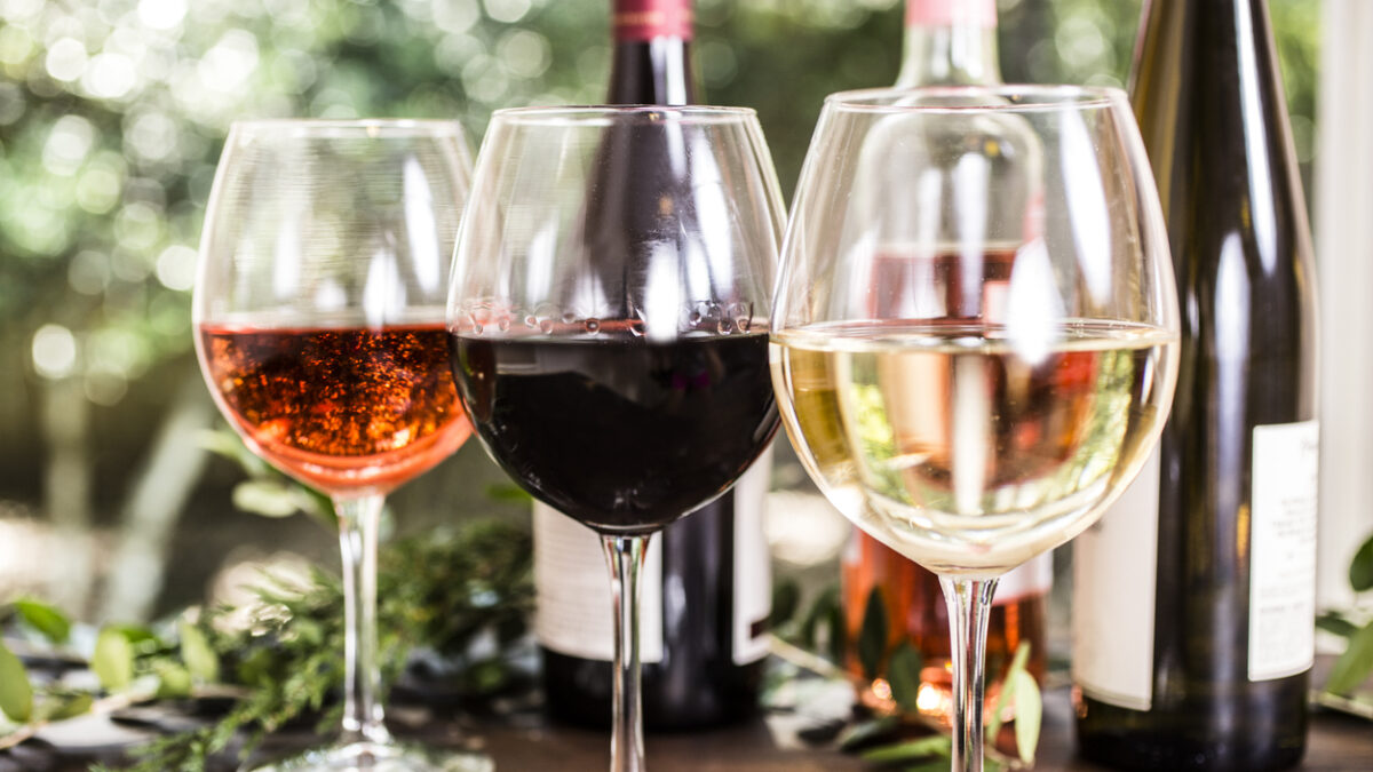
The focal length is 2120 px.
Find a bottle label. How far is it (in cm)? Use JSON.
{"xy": [1119, 595], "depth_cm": 67.3}
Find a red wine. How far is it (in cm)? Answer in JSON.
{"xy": [620, 419], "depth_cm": 57.9}
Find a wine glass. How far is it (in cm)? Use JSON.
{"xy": [974, 328], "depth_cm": 52.3}
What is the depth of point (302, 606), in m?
0.786
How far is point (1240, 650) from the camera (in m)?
0.663
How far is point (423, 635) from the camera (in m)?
0.781
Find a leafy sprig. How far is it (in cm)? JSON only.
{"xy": [899, 682], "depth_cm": 71.2}
